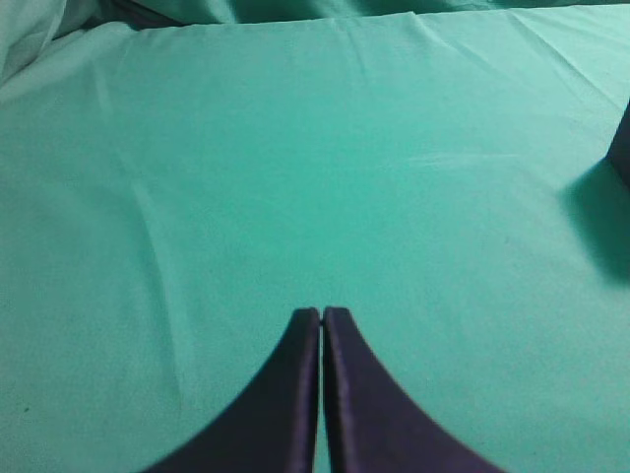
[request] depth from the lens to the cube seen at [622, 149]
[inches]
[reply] around 14.2 inches
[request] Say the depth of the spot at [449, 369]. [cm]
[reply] around 25.3 centimetres
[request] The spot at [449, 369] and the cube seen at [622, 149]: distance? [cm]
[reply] around 22.9 centimetres
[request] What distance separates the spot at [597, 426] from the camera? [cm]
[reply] around 22.8 centimetres
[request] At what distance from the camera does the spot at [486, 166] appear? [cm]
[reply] around 38.0 centimetres
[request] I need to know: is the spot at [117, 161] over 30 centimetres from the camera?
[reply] yep
